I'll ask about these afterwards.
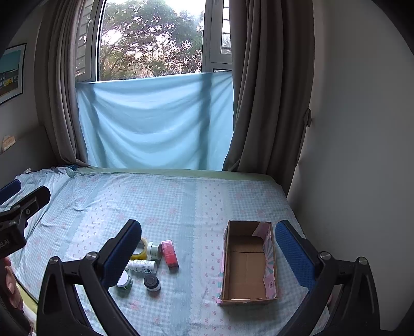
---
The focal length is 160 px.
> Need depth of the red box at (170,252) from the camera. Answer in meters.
0.530 metres
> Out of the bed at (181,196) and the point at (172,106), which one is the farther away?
The point at (172,106)
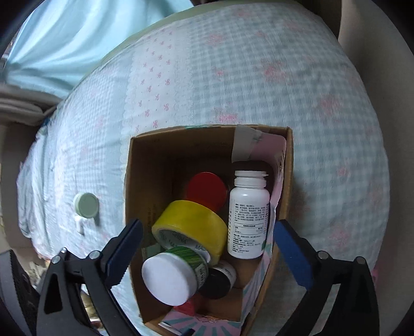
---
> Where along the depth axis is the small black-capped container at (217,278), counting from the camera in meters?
0.182 metres
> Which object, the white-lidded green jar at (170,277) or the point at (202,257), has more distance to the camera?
The point at (202,257)
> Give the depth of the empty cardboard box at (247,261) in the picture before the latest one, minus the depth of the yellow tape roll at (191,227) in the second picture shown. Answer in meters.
0.372 metres
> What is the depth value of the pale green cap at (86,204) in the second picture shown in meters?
0.314 metres
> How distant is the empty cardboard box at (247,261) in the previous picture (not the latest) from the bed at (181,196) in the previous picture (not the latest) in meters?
0.465 metres
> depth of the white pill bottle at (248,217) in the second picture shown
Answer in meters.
0.164 metres
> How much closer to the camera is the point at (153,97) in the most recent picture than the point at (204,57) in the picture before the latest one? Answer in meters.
0.543 metres
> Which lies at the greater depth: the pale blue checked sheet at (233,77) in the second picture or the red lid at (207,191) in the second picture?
The pale blue checked sheet
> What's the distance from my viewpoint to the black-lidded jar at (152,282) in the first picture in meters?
0.418 metres
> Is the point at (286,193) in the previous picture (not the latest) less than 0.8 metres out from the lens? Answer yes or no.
No
